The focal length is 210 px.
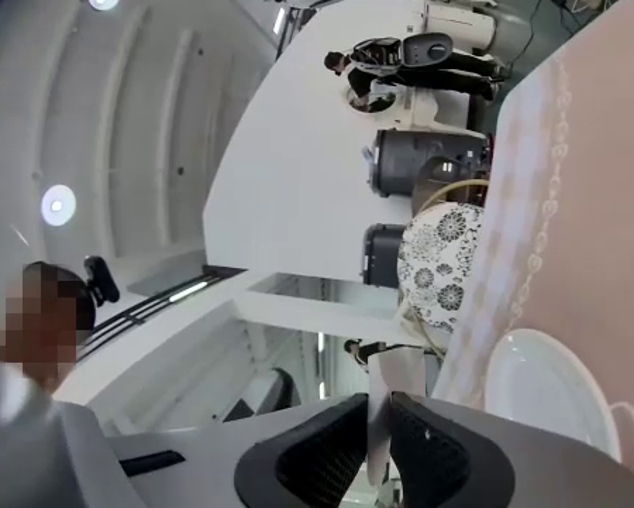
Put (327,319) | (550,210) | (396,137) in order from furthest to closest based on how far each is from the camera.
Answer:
(327,319), (396,137), (550,210)

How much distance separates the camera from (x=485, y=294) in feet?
0.649

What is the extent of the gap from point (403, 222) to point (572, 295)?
220.9 centimetres

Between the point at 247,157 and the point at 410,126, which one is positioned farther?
the point at 247,157

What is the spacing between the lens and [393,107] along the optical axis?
6.642 feet

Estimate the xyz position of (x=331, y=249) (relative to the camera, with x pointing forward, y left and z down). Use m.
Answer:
(2.515, -0.169, -0.060)

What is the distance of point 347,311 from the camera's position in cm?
181.5

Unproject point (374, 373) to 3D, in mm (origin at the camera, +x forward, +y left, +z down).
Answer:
(90, -26, 58)

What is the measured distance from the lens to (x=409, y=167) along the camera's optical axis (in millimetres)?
1490

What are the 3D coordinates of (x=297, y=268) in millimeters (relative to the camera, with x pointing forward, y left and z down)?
(2751, 242, 183)

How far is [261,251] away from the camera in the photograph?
2.881 metres

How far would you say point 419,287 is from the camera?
0.622m

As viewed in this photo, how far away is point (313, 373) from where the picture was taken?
184.07 inches

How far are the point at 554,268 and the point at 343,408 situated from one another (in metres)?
0.176

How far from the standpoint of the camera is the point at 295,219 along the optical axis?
2.606 m

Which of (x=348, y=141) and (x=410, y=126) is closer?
(x=410, y=126)

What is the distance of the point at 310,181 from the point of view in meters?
2.459

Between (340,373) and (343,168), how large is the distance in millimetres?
4624

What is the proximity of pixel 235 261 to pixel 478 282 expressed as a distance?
3170mm

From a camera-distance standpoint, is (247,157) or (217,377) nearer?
(217,377)

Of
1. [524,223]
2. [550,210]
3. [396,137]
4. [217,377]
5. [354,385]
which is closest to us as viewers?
[550,210]

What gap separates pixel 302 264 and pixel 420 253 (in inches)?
85.61

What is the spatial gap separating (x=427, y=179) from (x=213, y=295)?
2.190 m
